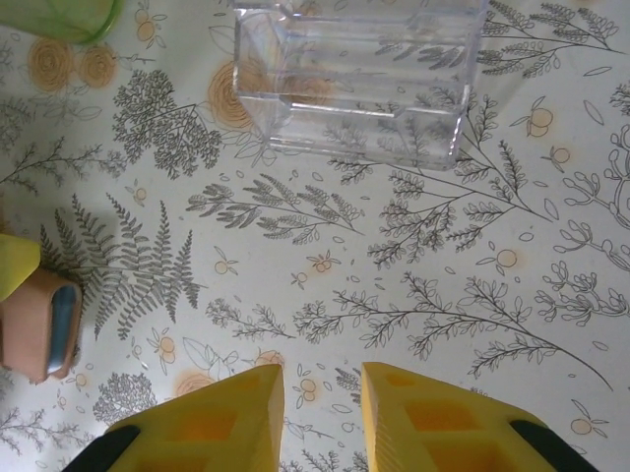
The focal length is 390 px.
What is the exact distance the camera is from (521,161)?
0.19 m

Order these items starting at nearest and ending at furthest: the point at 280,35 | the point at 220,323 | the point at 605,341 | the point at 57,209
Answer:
1. the point at 605,341
2. the point at 280,35
3. the point at 220,323
4. the point at 57,209

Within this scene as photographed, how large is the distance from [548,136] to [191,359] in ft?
0.79

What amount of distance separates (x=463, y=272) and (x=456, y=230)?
0.073 ft

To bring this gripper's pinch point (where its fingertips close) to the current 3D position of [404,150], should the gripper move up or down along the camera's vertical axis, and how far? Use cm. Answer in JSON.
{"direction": "up", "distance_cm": 8.0}

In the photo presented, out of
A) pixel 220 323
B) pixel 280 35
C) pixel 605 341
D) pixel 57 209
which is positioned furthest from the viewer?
pixel 57 209

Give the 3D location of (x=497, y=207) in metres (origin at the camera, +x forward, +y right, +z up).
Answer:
(0.191, 0.090, 0.014)

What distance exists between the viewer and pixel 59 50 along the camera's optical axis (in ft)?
0.85

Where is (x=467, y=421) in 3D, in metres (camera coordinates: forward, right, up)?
(0.067, 0.026, -0.033)

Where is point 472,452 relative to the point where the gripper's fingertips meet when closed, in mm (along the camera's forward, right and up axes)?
(-36, 22, 3)

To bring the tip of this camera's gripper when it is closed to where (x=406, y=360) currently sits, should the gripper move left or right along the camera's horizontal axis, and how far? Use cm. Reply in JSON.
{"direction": "right", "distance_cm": 4.7}

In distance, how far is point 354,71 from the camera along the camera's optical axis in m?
0.21

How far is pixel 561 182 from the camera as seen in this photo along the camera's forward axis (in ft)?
0.60

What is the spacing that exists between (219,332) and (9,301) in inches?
5.82

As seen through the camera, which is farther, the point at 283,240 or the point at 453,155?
the point at 283,240

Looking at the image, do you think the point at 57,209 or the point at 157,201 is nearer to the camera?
the point at 157,201

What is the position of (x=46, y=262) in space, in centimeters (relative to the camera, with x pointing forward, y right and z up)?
(27.6, -19.7, -1.9)

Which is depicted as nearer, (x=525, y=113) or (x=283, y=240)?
(x=525, y=113)

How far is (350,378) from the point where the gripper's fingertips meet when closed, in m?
0.13

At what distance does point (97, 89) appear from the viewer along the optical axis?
0.830ft

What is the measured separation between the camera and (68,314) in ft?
0.86

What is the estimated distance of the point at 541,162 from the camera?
0.18 m

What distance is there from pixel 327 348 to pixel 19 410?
10.12 inches

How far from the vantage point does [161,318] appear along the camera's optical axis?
0.824 feet

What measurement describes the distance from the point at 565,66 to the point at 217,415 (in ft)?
0.68

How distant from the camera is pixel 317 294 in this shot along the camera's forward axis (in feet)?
0.72

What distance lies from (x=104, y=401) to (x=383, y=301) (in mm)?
212
